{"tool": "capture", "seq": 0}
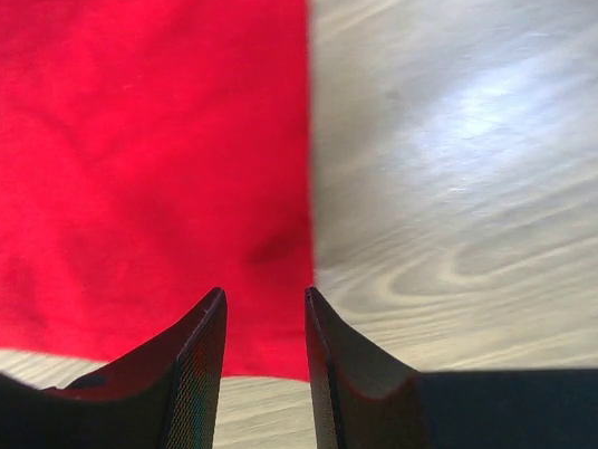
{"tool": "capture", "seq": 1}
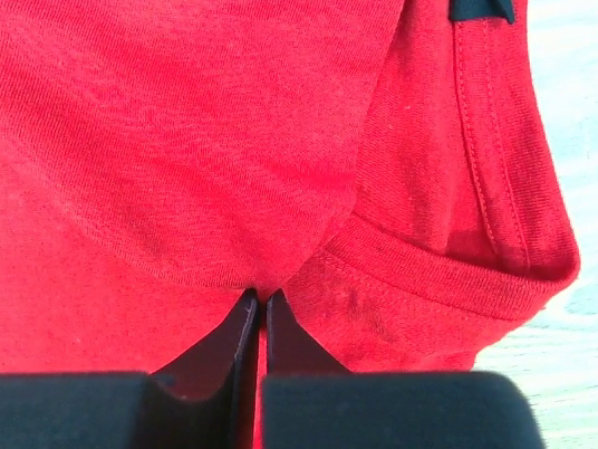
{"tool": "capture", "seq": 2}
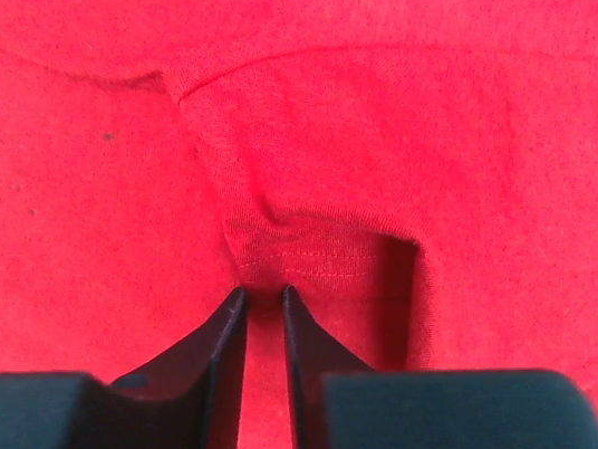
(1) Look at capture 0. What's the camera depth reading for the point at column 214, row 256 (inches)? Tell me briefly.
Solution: Depth: 6.5 inches.
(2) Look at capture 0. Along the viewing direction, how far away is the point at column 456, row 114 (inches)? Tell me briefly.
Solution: It's 5.3 inches away.
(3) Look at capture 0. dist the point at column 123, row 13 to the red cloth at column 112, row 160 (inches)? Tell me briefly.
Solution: The distance is about 1.9 inches.
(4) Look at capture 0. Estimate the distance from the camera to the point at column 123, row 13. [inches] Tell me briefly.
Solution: Somewhere near 5.1 inches.
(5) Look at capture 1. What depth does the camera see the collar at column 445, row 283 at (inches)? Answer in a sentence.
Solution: The camera is 5.5 inches from the collar at column 445, row 283.
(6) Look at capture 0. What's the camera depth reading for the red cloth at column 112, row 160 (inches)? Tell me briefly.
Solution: I'd say 5.9 inches.
